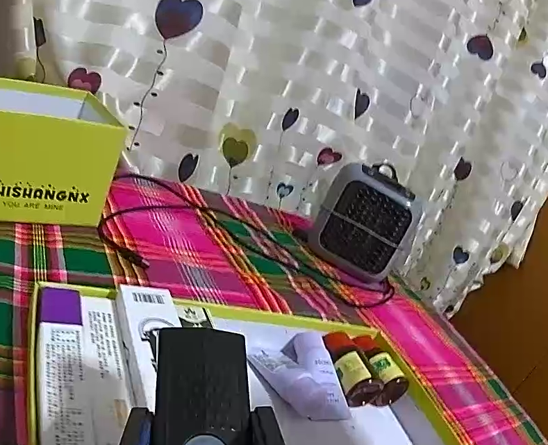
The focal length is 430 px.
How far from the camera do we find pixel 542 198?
3.527 ft

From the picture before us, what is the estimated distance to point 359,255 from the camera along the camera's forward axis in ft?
1.762

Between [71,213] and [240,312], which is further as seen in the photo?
[71,213]

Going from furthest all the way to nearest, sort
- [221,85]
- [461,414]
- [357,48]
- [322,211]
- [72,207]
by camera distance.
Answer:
[357,48] → [221,85] → [322,211] → [461,414] → [72,207]

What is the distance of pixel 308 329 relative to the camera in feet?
1.042

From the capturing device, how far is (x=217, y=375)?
0.378ft

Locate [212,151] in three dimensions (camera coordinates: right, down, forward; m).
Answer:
(-0.100, -0.122, 0.714)

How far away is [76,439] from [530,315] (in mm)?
1274

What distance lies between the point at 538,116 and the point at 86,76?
1.035 meters

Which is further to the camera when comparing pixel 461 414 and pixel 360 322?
pixel 360 322

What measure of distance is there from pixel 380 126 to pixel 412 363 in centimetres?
58.6

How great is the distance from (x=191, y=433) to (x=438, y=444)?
0.254 metres

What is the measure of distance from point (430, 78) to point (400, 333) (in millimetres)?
604

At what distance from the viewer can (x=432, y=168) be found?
3.157 feet

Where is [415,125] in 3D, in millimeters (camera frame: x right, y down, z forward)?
(318, -225, 904)

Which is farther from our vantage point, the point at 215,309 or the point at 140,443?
the point at 215,309

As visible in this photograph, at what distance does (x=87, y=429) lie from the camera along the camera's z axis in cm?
14.0

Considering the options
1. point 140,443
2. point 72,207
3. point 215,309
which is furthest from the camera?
point 72,207

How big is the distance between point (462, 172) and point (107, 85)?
932 millimetres

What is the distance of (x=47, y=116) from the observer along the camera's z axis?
0.931 ft

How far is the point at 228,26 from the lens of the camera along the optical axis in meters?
0.546

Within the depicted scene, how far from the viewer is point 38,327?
0.177 metres

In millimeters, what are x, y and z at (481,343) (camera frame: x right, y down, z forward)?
(653, 334, 1167)
